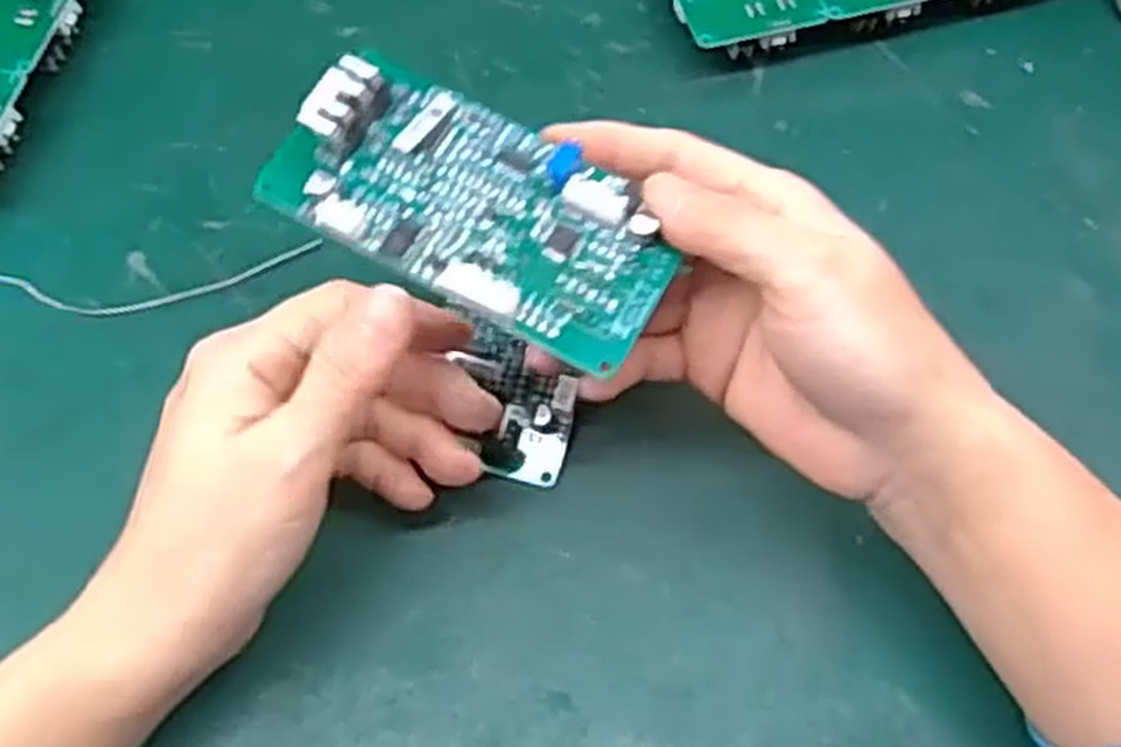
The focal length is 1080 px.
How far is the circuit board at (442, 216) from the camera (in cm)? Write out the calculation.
Edges: (299, 111), (659, 304)
Physical size ~ 10.4 cm
Size in pixels = sqrt((659 - 299)**2 + (304 - 111)**2) = 408 px
Distance = focal length * physical size / size in pixels = 1080 * 10.4 / 408 = 27.5 cm
